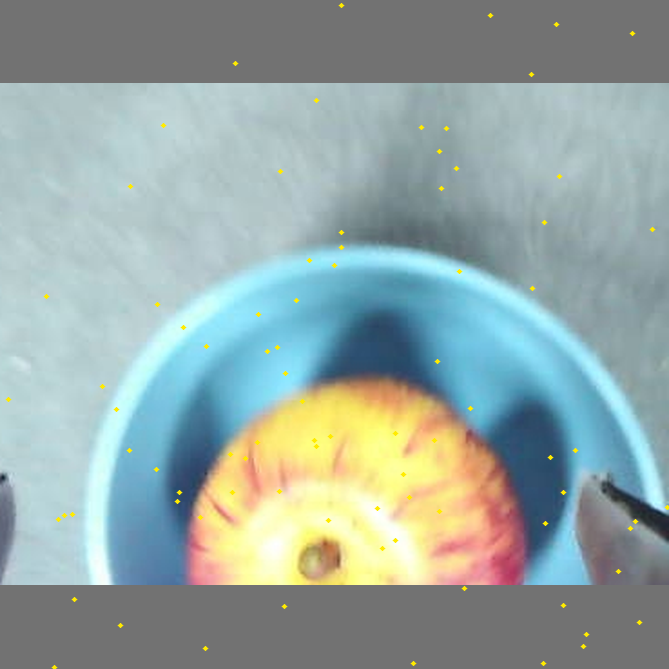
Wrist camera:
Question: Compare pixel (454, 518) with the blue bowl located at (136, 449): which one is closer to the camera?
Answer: pixel (454, 518)

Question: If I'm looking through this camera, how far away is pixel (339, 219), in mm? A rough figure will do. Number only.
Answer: 225

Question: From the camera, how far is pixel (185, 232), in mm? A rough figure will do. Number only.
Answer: 231

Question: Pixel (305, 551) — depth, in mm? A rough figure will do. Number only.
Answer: 166

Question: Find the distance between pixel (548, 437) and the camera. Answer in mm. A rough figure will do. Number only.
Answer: 200

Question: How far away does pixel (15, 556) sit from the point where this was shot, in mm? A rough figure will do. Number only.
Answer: 99

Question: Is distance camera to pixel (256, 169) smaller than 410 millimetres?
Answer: yep

